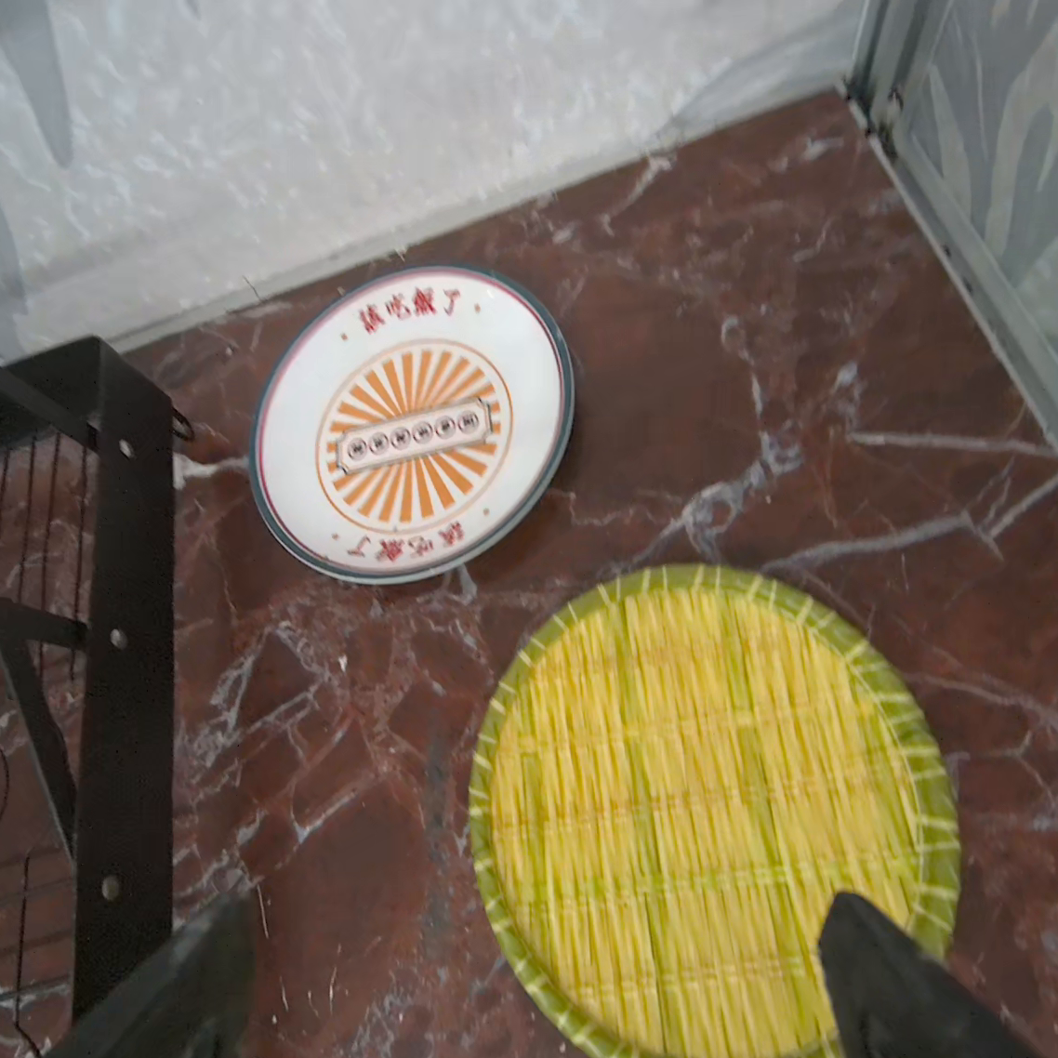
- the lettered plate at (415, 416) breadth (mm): 181
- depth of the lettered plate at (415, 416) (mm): 350
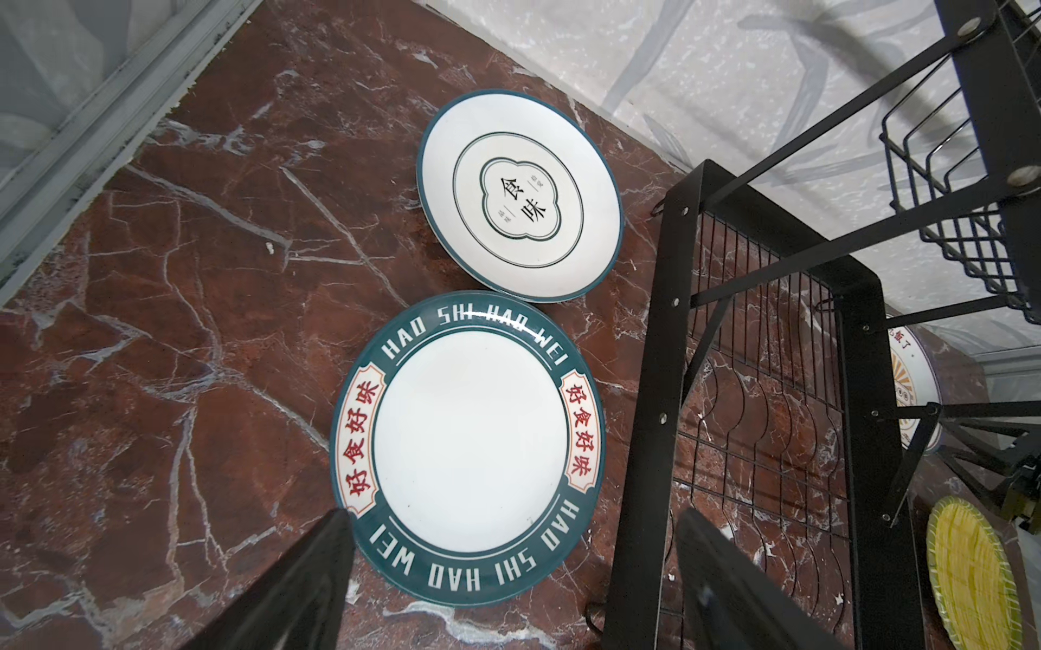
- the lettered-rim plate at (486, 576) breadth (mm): 197
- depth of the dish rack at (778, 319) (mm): 449
